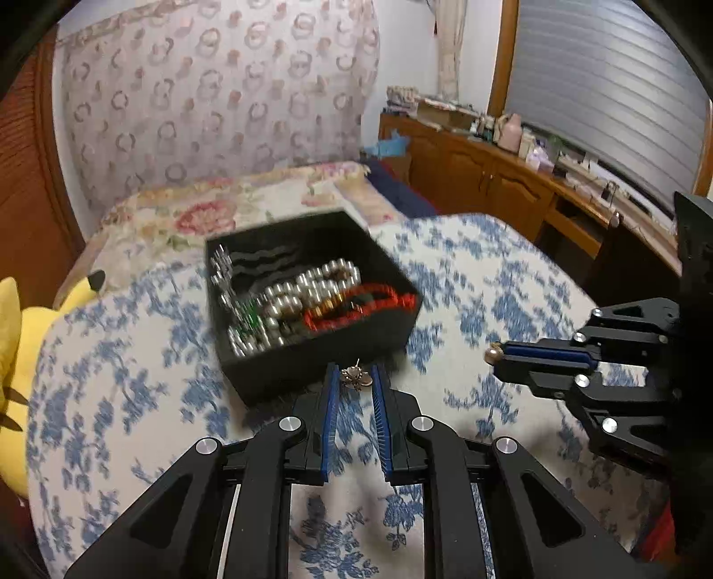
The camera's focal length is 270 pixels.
Distance between the surface at (399, 295) and the surface at (328, 148) please
A rough figure will do. I get 204 centimetres.
Which one's further back, the surface at (219, 426) or the surface at (391, 182)? I think the surface at (391, 182).
Between the surface at (399, 295) and the surface at (484, 149), what's closest to the camera? The surface at (399, 295) is nearer.
How much farther into the scene does the surface at (142, 389) lie than the surface at (546, 360)? A rough figure will do. Looks like 5 centimetres.
What's the distance from my viewpoint to the surface at (328, 148)? A rough figure will do. About 185 centimetres from the camera.
